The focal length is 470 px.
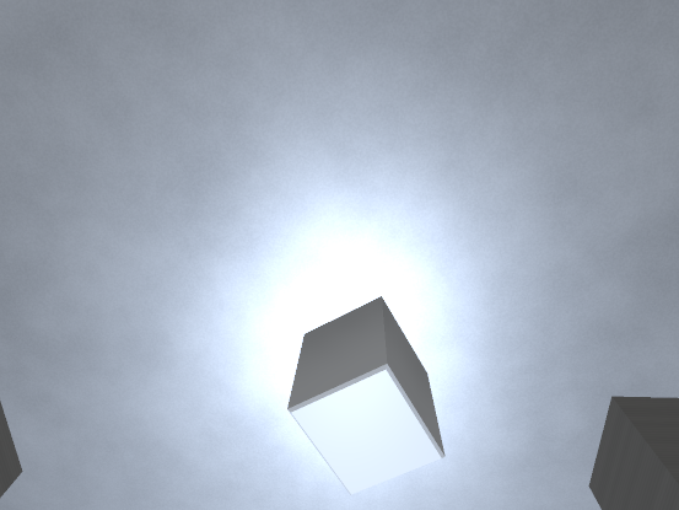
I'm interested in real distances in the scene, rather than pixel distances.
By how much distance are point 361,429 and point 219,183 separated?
0.305ft

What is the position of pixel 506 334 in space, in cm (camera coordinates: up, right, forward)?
(-3.1, 6.4, 17.9)

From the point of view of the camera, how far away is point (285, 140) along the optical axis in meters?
0.157

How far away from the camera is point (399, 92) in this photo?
14.9 cm

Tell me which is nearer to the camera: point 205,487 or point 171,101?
point 171,101

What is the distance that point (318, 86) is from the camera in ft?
0.492

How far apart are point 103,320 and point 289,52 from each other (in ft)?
0.401

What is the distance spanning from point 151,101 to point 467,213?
111 millimetres

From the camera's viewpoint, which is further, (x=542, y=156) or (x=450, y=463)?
(x=450, y=463)

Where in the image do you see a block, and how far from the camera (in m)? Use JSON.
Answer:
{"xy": [365, 398], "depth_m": 0.138}

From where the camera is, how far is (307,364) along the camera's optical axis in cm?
15.9

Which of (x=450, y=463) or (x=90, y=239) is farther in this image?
(x=450, y=463)

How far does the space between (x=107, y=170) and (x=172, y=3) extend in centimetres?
5.9

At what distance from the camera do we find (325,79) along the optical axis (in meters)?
0.149

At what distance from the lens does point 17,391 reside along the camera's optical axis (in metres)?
0.199

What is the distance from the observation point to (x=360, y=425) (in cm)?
14.1

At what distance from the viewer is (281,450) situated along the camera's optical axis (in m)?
0.204

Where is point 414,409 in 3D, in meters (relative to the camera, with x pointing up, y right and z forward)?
(-0.046, 0.022, 0.139)
